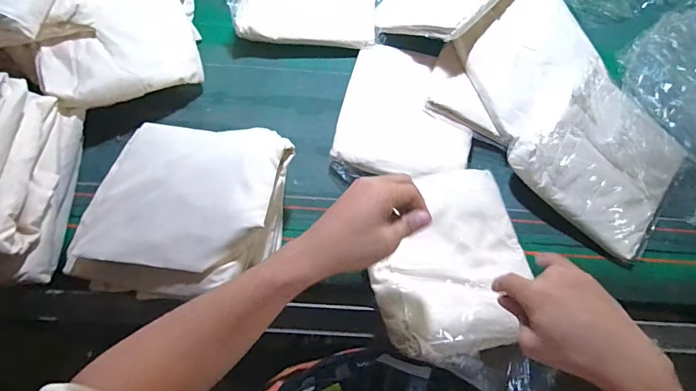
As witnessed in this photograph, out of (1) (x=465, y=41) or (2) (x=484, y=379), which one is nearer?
(2) (x=484, y=379)

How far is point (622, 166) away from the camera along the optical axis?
531 mm

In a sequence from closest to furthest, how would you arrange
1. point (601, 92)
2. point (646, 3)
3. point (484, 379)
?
1. point (484, 379)
2. point (601, 92)
3. point (646, 3)

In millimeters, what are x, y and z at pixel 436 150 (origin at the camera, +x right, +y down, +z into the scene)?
(132, -67, 591)

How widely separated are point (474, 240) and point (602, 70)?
0.333m

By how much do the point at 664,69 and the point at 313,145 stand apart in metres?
0.574

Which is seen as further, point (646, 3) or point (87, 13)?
point (646, 3)

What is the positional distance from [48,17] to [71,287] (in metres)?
0.345

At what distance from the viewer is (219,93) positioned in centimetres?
69.4

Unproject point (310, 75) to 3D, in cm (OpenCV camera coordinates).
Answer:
(-6.1, -21.1, 71.9)

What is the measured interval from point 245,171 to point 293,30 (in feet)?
0.972

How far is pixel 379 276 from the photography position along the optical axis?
0.524m

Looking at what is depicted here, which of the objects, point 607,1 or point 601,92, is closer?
point 601,92

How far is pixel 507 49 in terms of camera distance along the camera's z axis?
593mm

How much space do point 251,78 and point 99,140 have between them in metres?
0.239

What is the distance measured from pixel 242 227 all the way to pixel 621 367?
37.6cm

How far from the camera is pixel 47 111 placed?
572 millimetres

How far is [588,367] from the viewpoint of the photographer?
1.013ft

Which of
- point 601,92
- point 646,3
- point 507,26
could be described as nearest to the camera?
point 601,92

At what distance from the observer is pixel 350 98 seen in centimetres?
63.5

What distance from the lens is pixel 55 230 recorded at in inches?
23.17

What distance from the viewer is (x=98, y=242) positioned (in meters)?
0.510

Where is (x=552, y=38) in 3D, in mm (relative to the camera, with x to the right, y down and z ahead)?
(317, -244, 588)
